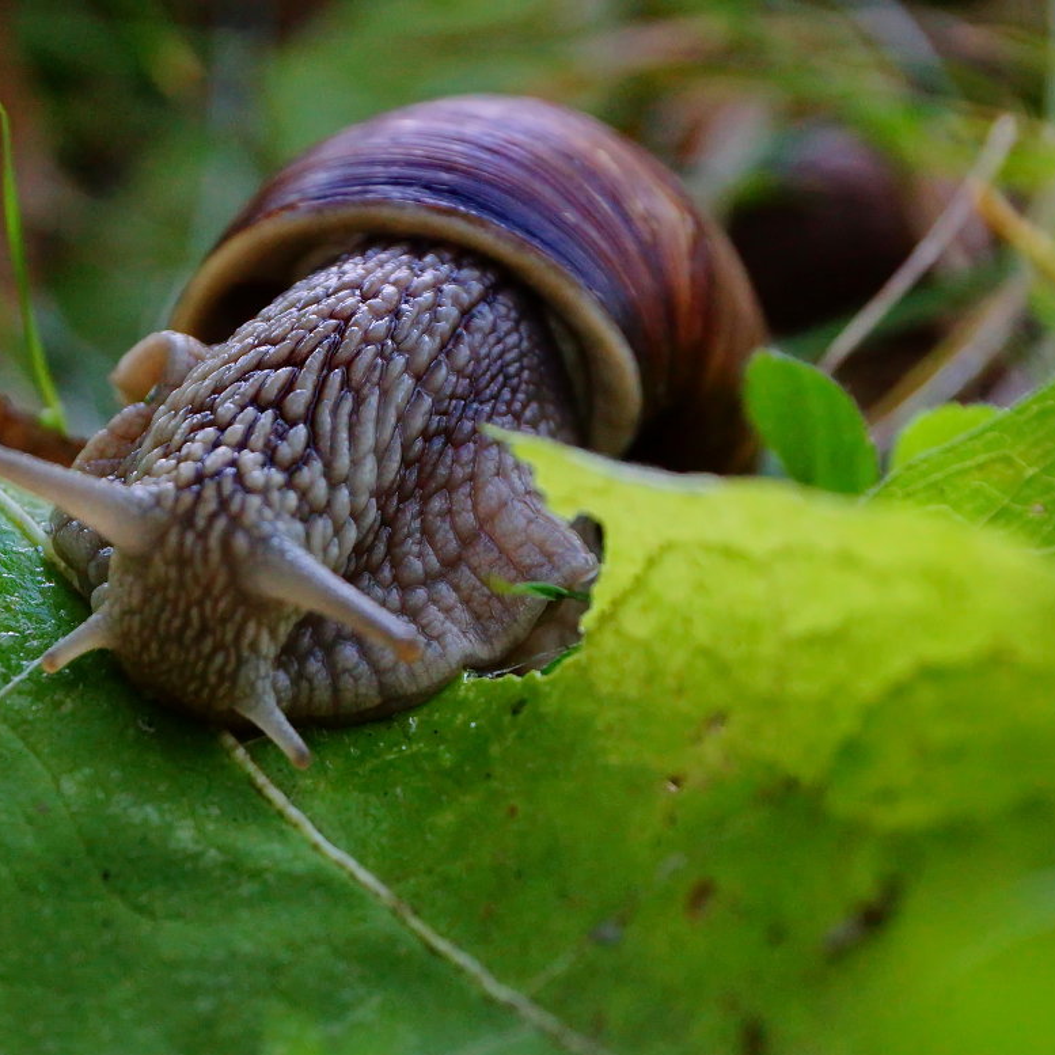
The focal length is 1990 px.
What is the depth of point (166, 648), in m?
0.11
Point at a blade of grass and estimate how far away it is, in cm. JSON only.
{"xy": [23, 280], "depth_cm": 12.9}
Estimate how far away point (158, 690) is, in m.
0.11
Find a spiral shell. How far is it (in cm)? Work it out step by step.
Location: (546, 236)
Edge pixels: (283, 170), (761, 338)
Size in the image = √((761 - 283)² + (338 - 170)²) = 507 px
True size ≈ 3.5 cm
Distance = focal length · true size / size in the image = 1990 · 3.5 / 507 = 13.7 cm
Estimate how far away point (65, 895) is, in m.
0.10
